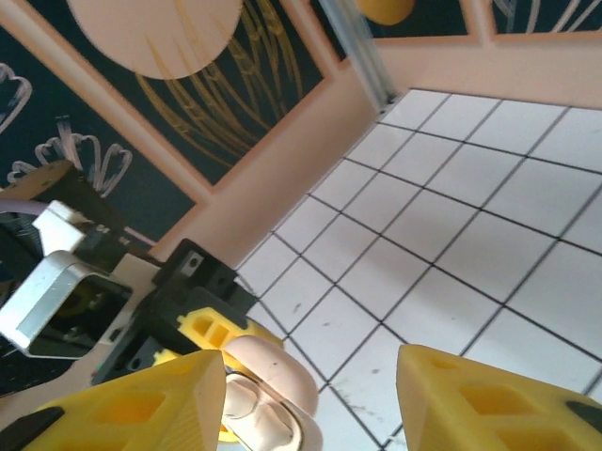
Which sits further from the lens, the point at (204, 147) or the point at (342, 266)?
The point at (204, 147).
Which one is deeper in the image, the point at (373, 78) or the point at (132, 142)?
The point at (373, 78).
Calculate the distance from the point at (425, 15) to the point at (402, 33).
Approximately 7.0 centimeters.
